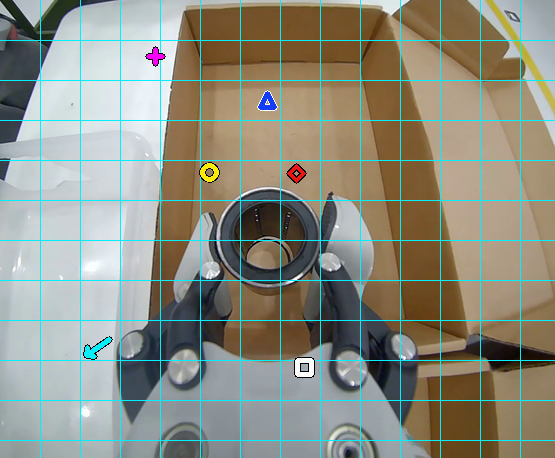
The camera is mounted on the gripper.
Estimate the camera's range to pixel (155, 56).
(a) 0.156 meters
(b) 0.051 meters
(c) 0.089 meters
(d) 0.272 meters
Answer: d
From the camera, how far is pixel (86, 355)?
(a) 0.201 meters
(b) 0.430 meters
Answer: a
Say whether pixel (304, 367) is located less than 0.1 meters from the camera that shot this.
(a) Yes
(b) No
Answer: a
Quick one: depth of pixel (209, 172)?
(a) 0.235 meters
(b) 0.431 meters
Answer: a
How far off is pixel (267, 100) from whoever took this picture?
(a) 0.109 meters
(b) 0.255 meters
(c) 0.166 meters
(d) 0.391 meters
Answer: b
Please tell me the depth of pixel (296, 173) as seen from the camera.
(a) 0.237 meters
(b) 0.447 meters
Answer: a
